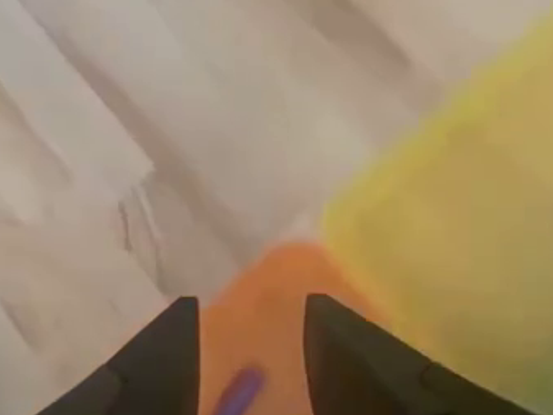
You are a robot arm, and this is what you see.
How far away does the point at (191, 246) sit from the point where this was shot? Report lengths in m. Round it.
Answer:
0.30m
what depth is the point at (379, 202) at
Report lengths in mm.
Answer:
287mm
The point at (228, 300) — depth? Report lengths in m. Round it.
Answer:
0.30m
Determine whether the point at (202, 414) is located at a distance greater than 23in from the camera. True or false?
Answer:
False
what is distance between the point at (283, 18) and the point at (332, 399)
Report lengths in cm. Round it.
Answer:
25cm
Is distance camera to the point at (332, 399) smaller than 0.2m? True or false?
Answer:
True
